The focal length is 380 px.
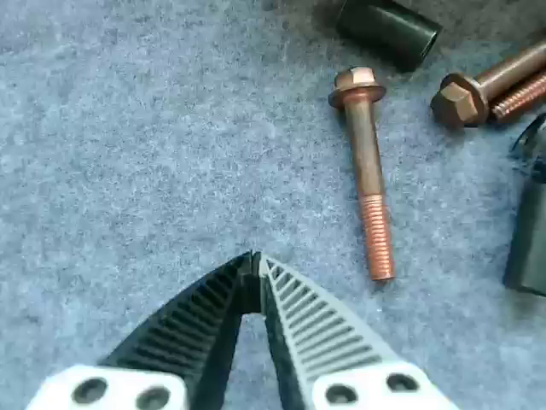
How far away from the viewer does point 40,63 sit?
166 millimetres

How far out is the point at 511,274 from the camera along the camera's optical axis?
0.123 metres

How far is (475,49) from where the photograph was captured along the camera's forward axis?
14.3cm

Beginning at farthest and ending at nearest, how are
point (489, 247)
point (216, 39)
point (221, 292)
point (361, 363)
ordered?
point (216, 39), point (489, 247), point (221, 292), point (361, 363)

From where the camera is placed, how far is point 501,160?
0.445 feet

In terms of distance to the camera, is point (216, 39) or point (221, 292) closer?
point (221, 292)

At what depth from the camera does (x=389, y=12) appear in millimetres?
136

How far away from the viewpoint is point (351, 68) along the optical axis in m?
0.148

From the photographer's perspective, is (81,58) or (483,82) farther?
(81,58)

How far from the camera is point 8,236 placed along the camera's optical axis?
0.154 metres

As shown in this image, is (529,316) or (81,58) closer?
(529,316)

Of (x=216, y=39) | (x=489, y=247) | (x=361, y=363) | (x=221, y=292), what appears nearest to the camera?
(x=361, y=363)

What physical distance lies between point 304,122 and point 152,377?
103 millimetres

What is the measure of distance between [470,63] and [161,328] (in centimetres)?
13.8

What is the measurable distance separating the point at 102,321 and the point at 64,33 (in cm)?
12.2

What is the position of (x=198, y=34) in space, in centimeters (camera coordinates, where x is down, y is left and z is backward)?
(-6.9, 3.0, -15.8)

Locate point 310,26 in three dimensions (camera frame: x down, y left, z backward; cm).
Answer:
(-7.0, -1.5, -15.2)

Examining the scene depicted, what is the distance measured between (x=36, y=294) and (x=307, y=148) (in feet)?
0.389

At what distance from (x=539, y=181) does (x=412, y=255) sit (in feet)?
0.150

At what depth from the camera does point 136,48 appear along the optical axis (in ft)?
0.527

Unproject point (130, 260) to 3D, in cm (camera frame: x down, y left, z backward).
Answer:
(2.1, 5.4, -14.6)

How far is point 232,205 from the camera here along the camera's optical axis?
5.71 inches
